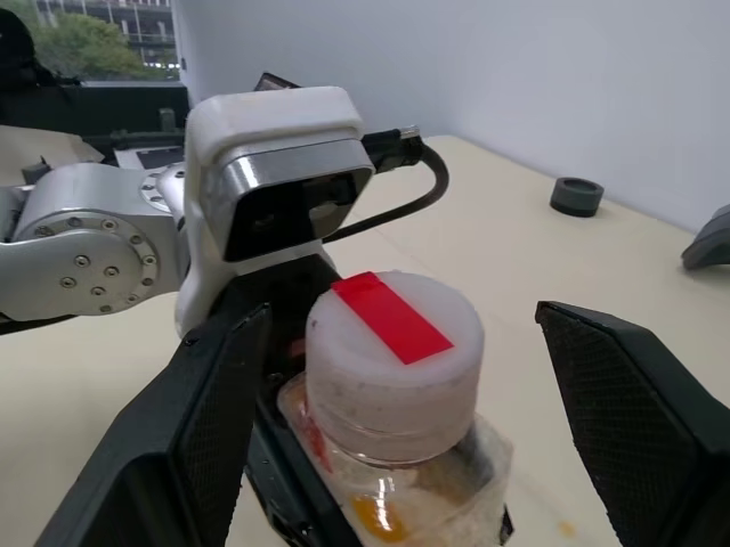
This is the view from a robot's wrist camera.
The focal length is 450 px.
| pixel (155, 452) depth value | 5.8 centimetres |
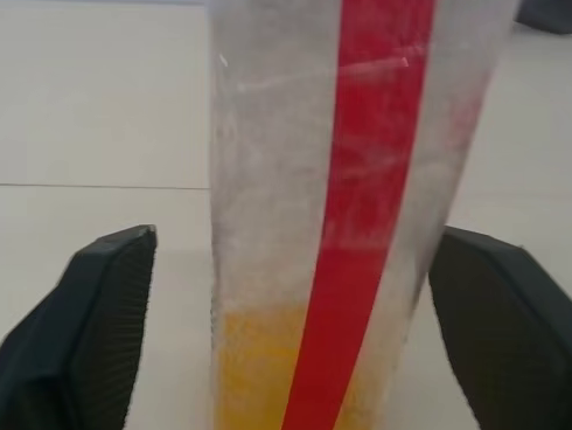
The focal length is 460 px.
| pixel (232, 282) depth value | 7.9 centimetres |
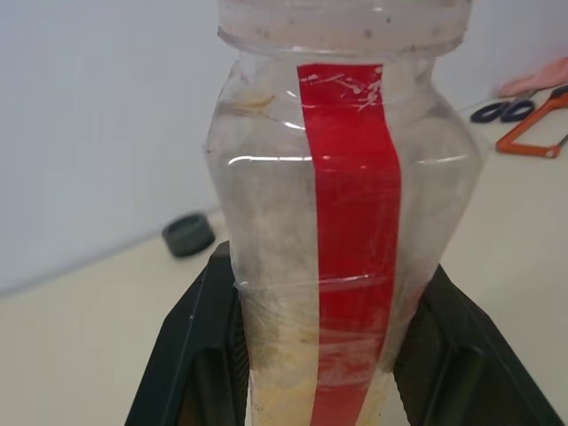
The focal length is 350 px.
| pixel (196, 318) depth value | 6.2 centimetres |
